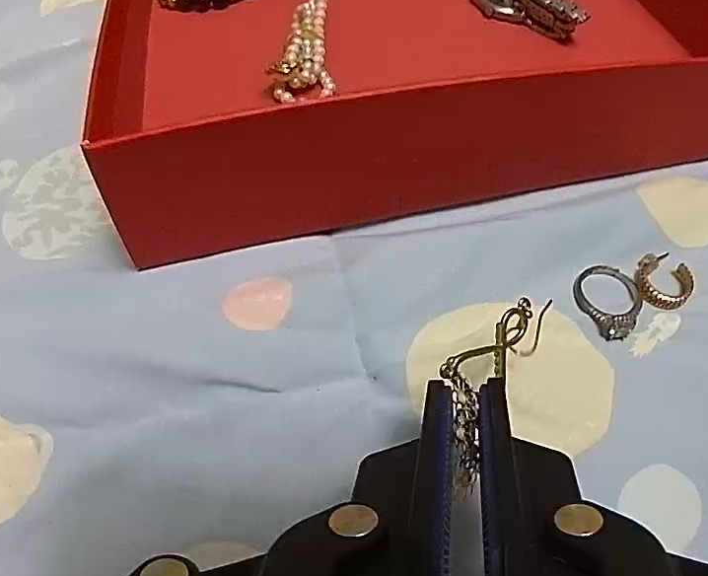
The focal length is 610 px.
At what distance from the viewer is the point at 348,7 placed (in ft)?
0.82

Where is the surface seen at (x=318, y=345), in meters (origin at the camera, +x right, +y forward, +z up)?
(-0.009, 0.158, -0.015)

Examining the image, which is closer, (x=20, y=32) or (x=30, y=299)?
(x=30, y=299)

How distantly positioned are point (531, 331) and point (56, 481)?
133mm

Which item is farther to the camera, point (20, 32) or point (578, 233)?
point (20, 32)

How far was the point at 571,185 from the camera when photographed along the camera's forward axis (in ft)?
0.61

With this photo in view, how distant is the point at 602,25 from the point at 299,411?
219 millimetres

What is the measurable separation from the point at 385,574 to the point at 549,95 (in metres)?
0.12

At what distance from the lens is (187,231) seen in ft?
0.53

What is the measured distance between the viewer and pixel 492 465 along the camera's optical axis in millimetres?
92

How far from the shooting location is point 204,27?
0.24m

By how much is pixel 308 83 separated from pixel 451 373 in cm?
11.8

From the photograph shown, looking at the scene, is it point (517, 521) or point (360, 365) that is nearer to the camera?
point (517, 521)

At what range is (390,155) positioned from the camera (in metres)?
0.16

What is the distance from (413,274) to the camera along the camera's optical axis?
16.8 centimetres

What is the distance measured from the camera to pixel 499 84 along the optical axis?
14.3 centimetres

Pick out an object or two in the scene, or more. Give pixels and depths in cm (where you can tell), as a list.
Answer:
- silver ring (605, 301)
- red tray (428, 166): 16.3 cm
- gold hoop earring (662, 284)
- watch (531, 8): 23.4 cm
- gold drop earring (507, 340): 15.7 cm

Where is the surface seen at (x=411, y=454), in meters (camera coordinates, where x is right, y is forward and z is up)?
(0.009, 0.100, -0.028)
